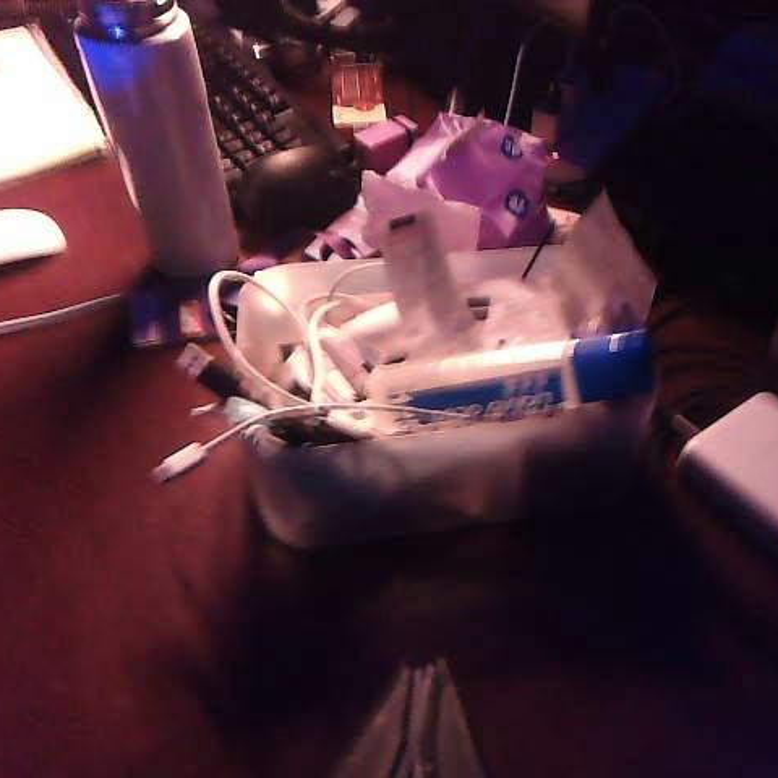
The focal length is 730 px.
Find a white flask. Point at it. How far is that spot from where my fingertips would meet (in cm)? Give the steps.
Where the fingertips would meet: pixel (423, 673), depth ≈ 9.6 cm
White flask: pixel (135, 44), depth ≈ 43.7 cm
Ahead = object depth − fingertip depth = 43.7 − 9.6 = 34.1 cm
Right of the fingertips ≈ -20.2 cm
Down from the fingertips ≈ -23.9 cm
Distance = √(ahead² + right² + down²) = √(34.1² + (-20.2)² + (-23.9)²) = 46.3 cm
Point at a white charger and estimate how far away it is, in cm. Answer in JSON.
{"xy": [765, 461], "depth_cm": 43.5}
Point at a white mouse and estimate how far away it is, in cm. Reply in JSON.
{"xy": [5, 235], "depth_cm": 57.3}
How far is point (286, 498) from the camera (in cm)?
37.6
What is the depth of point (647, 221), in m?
0.64
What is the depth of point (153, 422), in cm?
46.7
